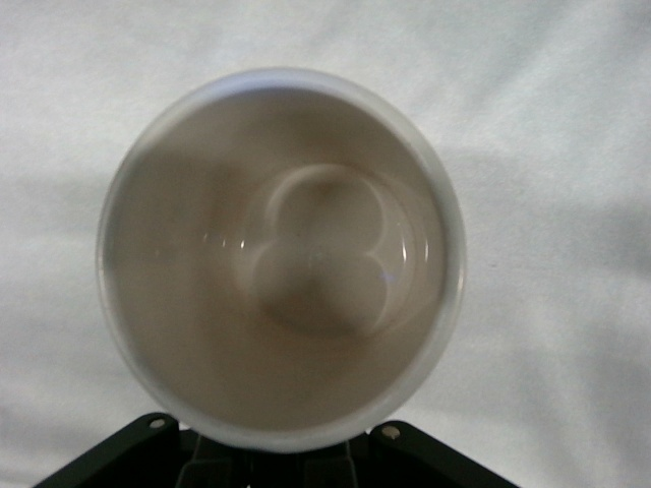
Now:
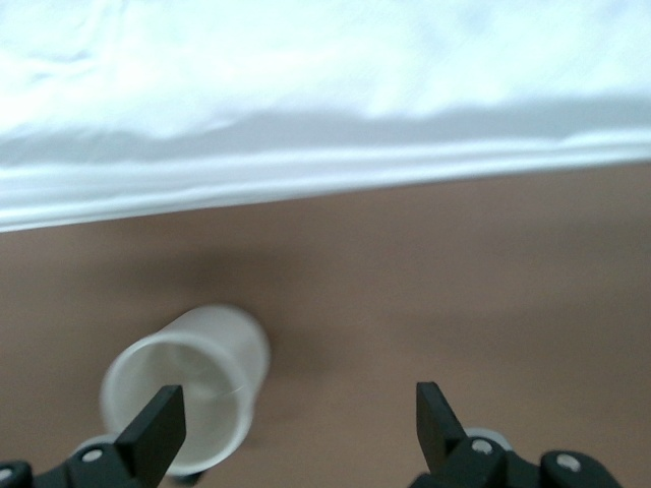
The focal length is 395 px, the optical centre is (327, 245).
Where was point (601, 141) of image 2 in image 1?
out of view
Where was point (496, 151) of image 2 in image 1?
out of view
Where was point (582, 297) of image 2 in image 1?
out of view
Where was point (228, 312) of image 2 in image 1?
out of view
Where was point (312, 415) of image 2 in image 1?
out of view
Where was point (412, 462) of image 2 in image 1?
out of view
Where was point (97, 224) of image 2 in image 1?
out of view
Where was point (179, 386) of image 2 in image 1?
on the gripper
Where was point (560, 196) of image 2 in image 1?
out of view
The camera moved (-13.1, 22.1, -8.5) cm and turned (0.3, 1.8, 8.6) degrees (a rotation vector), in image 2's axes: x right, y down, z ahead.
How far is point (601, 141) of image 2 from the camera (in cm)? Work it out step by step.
Same point in image 1: out of view, so can't triangulate
Depth ~ 28.7 cm
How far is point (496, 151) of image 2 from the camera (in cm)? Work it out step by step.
Same point in image 1: out of view, so can't triangulate
Depth ~ 29.3 cm
